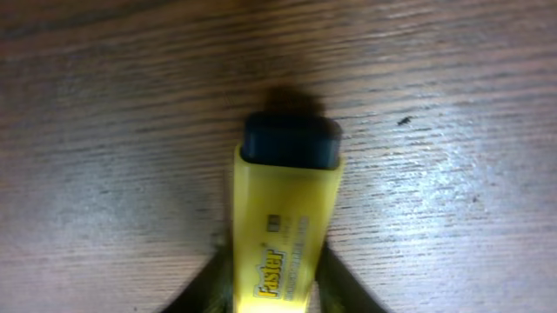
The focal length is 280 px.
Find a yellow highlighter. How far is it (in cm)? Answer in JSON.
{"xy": [287, 159], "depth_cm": 6.6}
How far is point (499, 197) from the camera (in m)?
0.085
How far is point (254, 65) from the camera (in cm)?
6.8
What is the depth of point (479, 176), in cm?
8.2
